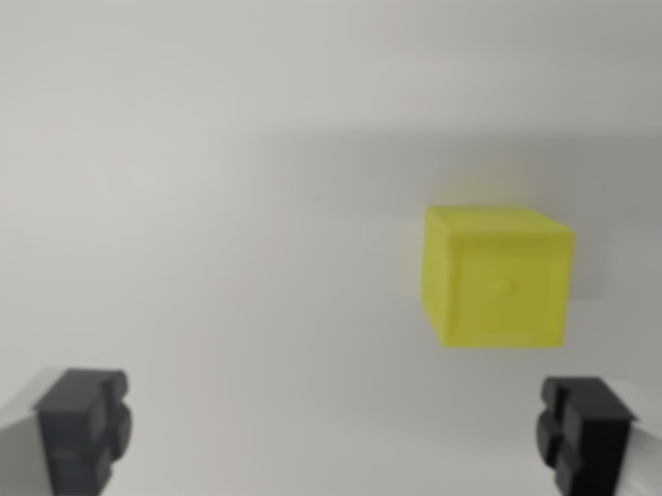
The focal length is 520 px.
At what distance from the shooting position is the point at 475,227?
232mm

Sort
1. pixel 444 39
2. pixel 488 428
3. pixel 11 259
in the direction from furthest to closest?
pixel 488 428
pixel 11 259
pixel 444 39

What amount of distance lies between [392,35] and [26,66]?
178 mm

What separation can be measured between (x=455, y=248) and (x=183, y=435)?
19.4 centimetres

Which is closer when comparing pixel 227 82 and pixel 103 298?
pixel 227 82

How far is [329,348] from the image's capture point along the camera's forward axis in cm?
29.1

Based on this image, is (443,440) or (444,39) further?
(443,440)

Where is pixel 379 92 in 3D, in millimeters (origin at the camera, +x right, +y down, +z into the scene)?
(20, -77, 258)

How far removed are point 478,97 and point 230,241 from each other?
0.145 m

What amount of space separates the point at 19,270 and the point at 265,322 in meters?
0.133

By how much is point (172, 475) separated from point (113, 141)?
7.65 inches

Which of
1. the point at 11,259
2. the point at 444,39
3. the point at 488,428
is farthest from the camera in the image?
the point at 488,428

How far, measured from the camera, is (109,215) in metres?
0.273

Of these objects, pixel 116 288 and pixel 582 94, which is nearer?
pixel 582 94

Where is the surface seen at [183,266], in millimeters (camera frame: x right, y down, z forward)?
(-83, 9, 280)

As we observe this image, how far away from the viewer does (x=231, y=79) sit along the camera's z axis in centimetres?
25.6

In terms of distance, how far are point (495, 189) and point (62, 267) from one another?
231mm

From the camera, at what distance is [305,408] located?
0.984ft

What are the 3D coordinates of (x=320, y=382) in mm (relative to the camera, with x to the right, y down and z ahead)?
(-11, 75, 296)

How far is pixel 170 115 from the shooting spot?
261mm

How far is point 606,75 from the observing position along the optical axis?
0.255 m

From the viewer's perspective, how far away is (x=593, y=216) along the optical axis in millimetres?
272

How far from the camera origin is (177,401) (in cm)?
29.9
